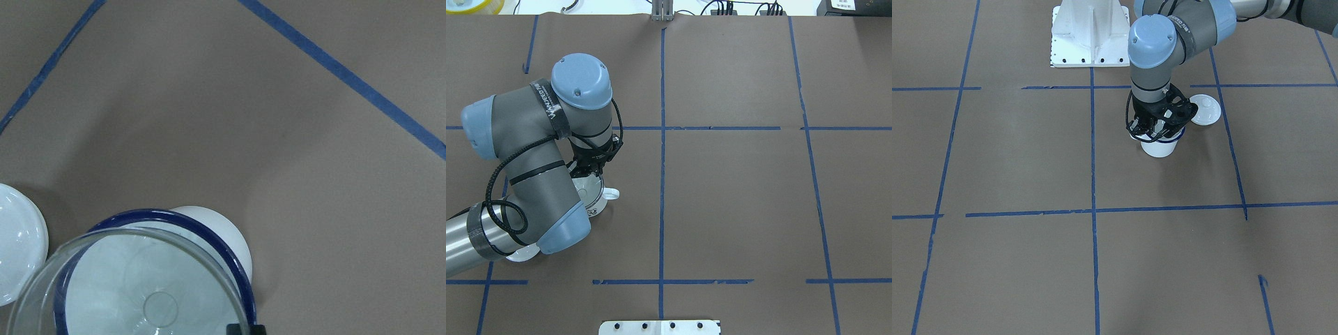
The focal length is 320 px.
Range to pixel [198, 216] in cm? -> 25.6 centimetres.
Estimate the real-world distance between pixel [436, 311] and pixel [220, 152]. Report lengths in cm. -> 20.6 centimetres.
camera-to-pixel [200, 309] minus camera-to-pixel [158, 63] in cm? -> -9.7 centimetres.
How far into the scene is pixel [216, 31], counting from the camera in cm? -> 27.1 centimetres.
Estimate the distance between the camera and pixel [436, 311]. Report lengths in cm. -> 24.3 centimetres.
